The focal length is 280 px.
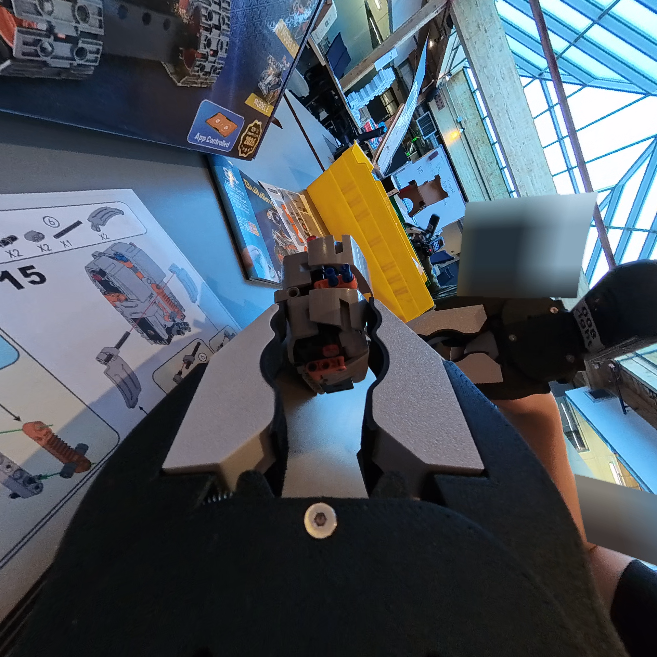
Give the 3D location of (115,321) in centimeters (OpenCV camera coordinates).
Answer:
(-9.2, -0.3, 11.8)

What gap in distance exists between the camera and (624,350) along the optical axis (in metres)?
0.183

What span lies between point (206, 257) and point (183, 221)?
0.026 metres

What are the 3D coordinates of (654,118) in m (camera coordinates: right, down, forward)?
(5.823, -3.751, 4.924)

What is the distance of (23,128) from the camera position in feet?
0.390

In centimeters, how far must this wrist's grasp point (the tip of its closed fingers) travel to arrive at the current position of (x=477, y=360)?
14.9

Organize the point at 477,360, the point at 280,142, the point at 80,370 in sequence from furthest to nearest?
the point at 280,142
the point at 477,360
the point at 80,370

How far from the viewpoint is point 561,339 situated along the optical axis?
22.0 cm

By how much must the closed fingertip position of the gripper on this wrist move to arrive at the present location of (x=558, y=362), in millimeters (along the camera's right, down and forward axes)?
(181, 41, 63)

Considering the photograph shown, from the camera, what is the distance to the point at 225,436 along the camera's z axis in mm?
69

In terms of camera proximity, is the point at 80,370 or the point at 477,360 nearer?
the point at 80,370

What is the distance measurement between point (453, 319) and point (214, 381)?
0.210 m

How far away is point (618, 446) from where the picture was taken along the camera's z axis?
4.793 m

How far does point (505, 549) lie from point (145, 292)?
6.30 inches

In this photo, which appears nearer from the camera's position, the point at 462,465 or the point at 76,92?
the point at 462,465

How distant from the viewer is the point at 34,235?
10.6cm

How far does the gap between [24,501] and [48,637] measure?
0.174 feet

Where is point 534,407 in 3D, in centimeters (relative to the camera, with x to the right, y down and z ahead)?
(19.6, 7.6, 26.3)

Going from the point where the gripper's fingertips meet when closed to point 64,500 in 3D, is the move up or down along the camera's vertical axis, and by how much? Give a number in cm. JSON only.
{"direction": "down", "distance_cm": 6.5}

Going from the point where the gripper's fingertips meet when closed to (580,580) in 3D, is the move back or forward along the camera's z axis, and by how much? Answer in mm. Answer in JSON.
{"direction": "back", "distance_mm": 107}

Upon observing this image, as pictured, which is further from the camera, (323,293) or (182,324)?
(182,324)

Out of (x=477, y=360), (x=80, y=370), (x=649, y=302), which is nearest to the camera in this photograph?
(x=80, y=370)

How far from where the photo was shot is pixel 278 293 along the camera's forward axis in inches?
5.46

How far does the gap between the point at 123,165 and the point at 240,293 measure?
96 mm

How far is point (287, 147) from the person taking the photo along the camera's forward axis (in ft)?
1.518

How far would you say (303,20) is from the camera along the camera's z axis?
0.194 m

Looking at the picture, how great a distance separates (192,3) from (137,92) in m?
0.045
